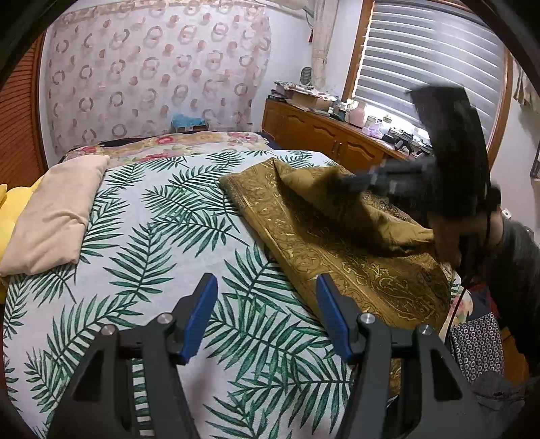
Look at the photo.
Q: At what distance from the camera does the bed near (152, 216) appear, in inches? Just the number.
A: 9.6
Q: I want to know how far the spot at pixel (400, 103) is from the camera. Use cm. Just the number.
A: 127.9
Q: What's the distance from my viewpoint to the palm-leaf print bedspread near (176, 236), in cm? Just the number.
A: 22.7
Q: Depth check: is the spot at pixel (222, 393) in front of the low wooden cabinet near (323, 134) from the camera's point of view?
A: Yes.
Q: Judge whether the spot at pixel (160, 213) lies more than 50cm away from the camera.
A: No.
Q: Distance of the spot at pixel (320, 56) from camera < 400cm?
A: Yes.
